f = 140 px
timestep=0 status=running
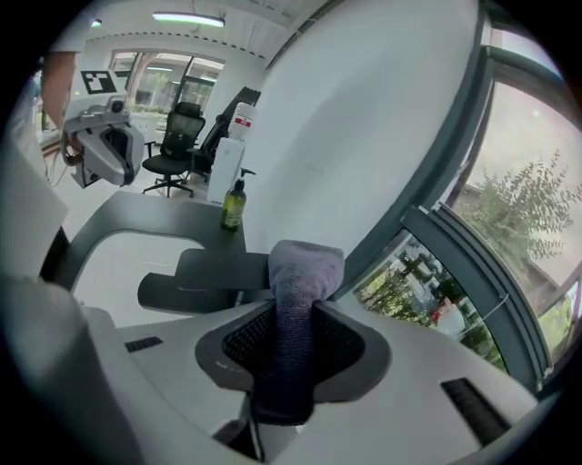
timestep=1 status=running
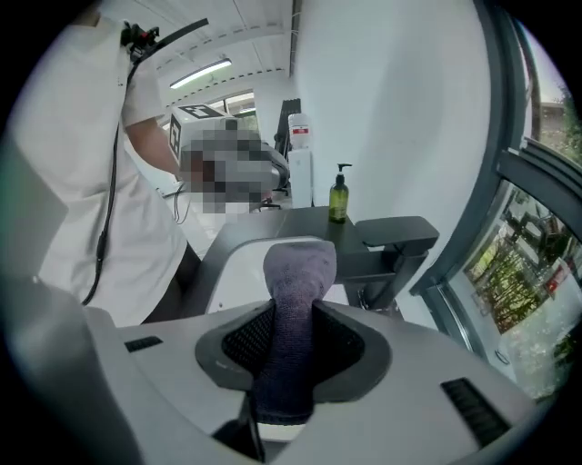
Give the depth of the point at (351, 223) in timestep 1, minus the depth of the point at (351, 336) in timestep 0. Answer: 382 mm.
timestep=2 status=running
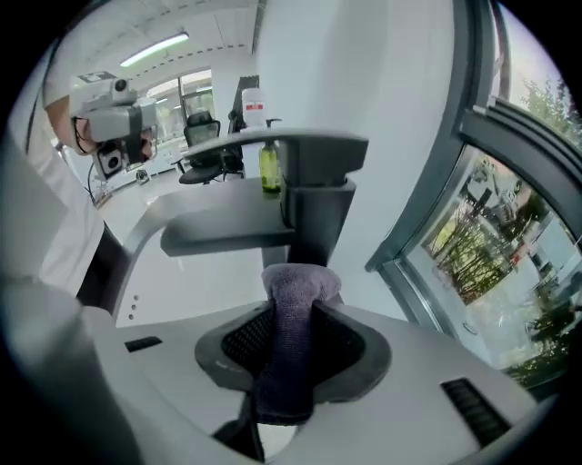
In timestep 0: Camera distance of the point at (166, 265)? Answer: 236 mm.
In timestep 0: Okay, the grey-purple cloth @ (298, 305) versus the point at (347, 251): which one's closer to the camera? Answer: The grey-purple cloth @ (298, 305).
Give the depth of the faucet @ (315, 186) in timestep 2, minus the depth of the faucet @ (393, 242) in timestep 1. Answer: -41 mm.
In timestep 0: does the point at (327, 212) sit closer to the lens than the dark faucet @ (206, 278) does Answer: No.
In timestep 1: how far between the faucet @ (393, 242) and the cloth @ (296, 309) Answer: 107 mm.
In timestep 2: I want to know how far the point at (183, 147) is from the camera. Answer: 2499 mm.
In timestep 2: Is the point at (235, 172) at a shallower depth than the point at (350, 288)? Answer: No.
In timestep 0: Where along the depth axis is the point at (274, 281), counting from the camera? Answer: 117 mm.
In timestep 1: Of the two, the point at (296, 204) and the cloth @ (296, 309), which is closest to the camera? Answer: The cloth @ (296, 309).
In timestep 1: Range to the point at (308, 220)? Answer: 485 mm.
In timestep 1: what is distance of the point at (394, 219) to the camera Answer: 139 mm.
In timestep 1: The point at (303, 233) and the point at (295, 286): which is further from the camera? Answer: The point at (303, 233).
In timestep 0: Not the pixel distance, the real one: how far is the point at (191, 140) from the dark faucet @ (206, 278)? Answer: 2086 mm.
